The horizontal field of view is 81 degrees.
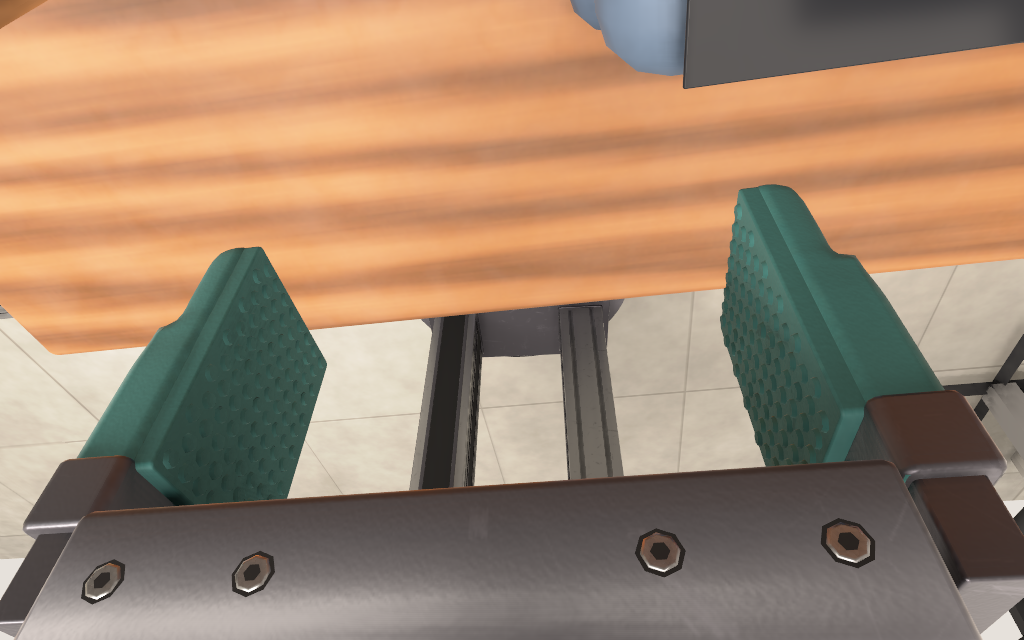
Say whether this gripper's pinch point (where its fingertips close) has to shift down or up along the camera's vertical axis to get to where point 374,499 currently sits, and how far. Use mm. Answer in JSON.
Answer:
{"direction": "down", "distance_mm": 28}

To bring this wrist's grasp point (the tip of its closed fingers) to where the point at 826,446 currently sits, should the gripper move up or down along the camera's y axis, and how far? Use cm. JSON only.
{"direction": "down", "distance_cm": 2.4}

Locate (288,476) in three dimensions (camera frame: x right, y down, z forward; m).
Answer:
(-0.047, 0.033, 0.125)

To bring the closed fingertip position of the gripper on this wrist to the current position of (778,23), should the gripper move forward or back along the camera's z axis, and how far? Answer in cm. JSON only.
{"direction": "forward", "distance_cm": 8.6}

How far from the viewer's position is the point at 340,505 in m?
0.07

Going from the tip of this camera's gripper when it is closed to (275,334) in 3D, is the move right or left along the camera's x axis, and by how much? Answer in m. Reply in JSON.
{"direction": "left", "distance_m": 0.048}

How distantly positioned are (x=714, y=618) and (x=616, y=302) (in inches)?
44.34

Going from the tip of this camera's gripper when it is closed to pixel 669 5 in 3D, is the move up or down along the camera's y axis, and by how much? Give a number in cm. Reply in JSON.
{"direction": "up", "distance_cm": 10.9}

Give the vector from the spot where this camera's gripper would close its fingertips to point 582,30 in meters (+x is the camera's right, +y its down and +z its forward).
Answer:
(0.041, -0.153, 0.201)

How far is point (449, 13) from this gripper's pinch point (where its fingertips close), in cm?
25.4

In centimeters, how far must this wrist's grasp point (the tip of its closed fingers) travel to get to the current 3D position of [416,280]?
34.1

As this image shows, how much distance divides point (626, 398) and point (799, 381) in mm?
1721

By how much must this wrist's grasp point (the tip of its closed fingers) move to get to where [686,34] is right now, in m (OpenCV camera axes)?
(0.066, -0.098, 0.090)

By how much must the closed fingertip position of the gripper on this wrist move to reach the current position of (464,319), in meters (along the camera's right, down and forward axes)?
(-0.089, 0.006, 1.019)

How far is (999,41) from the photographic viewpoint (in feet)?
0.73

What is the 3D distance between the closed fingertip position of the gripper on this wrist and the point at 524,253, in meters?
0.32

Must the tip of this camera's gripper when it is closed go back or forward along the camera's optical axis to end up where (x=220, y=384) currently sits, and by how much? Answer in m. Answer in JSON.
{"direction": "back", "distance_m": 0.027}

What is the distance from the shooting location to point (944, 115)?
36.4cm

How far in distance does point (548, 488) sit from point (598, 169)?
351 mm

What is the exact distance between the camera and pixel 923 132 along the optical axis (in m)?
0.37
